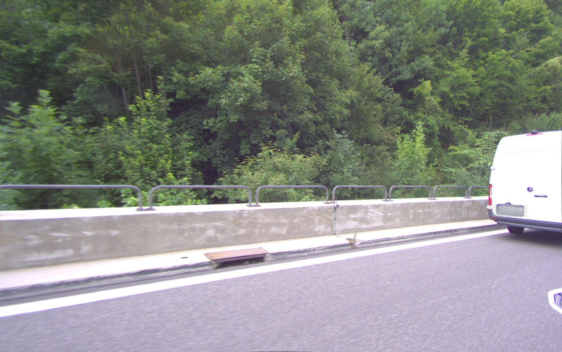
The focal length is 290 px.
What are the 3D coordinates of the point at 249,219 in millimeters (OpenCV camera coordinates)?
(-662, 786, 5704)

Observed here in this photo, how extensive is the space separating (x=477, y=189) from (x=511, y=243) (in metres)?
1.34

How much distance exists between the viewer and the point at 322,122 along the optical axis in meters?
15.9

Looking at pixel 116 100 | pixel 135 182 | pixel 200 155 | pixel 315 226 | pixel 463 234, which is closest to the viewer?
pixel 315 226

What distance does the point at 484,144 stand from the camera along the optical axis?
678 cm

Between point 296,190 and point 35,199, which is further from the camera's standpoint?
point 296,190

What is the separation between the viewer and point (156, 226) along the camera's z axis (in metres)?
4.81

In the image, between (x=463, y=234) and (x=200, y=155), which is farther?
(x=200, y=155)

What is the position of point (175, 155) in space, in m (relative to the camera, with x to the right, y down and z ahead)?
(-4.38, -0.90, 11.67)

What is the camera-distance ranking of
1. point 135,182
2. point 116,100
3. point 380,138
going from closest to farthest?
point 135,182 < point 116,100 < point 380,138

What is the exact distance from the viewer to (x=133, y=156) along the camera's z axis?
34.5ft

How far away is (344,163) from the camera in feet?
45.3

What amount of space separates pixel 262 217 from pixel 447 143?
2726cm

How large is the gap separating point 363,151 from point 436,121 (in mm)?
10746

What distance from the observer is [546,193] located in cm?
581

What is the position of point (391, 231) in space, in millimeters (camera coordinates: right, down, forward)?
(2705, 1268, 7201)

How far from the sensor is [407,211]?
8.18 metres

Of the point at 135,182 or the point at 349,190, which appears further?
the point at 349,190

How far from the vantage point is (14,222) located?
3.88 metres

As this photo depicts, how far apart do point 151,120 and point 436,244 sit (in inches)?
404

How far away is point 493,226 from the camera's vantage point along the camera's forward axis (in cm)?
649

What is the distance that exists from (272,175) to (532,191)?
259 inches

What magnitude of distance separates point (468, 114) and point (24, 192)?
34.9 metres
